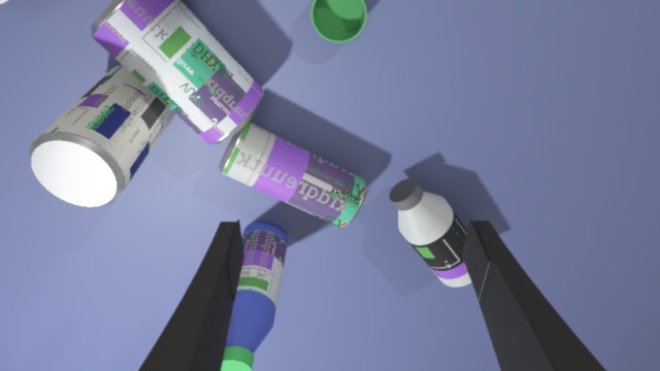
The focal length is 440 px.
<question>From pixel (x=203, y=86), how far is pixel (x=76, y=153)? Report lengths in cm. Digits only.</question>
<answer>10</answer>
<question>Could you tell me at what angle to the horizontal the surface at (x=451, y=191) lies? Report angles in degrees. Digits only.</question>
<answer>0</answer>
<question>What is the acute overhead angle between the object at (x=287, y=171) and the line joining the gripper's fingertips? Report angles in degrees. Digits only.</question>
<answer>29</answer>
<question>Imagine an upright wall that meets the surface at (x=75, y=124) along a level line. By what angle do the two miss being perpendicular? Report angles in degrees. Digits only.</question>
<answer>90</answer>
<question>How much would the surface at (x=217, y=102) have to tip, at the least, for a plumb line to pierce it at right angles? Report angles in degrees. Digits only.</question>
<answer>26</answer>
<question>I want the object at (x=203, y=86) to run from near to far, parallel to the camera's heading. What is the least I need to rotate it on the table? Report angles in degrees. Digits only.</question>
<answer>42</answer>
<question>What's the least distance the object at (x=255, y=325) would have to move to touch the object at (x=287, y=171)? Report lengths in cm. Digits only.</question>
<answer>6</answer>
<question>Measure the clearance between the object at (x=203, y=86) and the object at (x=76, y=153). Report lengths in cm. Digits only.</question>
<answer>1</answer>
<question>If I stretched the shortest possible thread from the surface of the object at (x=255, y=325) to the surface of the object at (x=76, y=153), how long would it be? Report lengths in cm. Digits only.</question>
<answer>14</answer>
